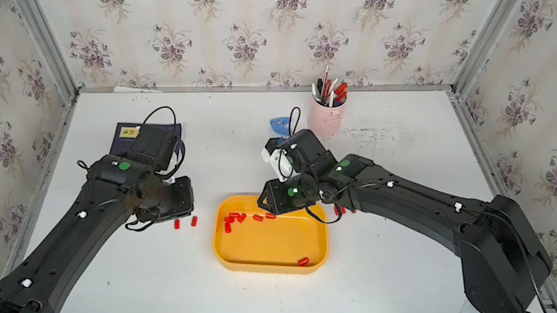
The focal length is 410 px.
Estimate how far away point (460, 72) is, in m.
1.228
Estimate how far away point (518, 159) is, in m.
1.042
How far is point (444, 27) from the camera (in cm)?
111.4
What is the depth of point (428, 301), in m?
0.845
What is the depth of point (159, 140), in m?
0.651
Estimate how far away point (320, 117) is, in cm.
105.7
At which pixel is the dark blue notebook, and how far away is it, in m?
(125, 133), 1.096 m
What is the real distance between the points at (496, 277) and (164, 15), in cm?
92.8
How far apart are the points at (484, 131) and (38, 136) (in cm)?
124.9
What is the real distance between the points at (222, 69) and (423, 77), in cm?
62.2
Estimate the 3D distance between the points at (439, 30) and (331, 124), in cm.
41.1
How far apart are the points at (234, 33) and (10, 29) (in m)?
0.556
